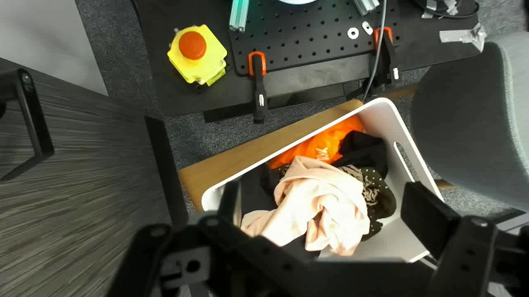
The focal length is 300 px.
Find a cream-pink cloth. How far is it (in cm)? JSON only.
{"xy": [322, 208], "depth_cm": 53.7}
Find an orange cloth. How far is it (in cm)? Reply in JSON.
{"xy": [318, 147], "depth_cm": 62.0}
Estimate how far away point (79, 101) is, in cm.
63.6
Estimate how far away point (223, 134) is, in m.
1.31
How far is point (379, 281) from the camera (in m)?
0.09
